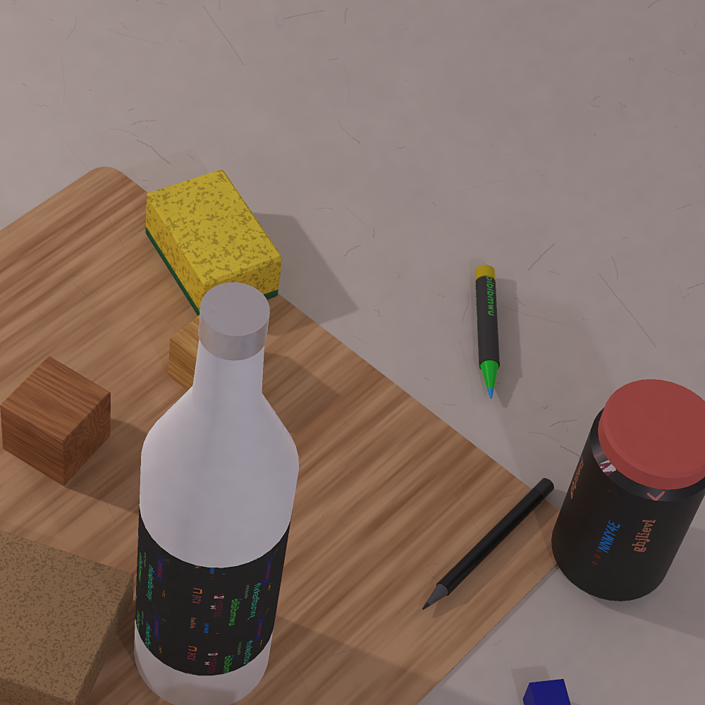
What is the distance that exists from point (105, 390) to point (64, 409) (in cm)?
2.7

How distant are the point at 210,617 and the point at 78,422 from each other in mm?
184

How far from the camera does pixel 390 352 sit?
3.771 feet

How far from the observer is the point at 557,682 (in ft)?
3.254

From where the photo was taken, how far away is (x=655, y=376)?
1163 mm

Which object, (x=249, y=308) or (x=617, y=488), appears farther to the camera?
(x=617, y=488)

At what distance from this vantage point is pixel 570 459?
3.652 ft

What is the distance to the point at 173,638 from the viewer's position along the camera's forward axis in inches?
36.25

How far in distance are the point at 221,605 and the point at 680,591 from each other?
0.314 m

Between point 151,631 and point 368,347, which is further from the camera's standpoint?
point 368,347

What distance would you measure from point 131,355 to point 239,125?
22.3cm

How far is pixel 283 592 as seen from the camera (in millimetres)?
1028

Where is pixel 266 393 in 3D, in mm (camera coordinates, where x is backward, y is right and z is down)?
(-1116, -54, 26)

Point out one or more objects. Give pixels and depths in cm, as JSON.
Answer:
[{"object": "jar", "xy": [633, 491], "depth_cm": 96.1}, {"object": "sponge", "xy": [211, 237], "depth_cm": 113.8}]

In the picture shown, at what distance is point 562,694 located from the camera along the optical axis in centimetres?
98.7

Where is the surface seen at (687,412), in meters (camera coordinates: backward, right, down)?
(-0.975, 0.184, 0.033)

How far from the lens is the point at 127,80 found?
1.277 m

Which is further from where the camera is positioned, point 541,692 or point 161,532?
point 541,692
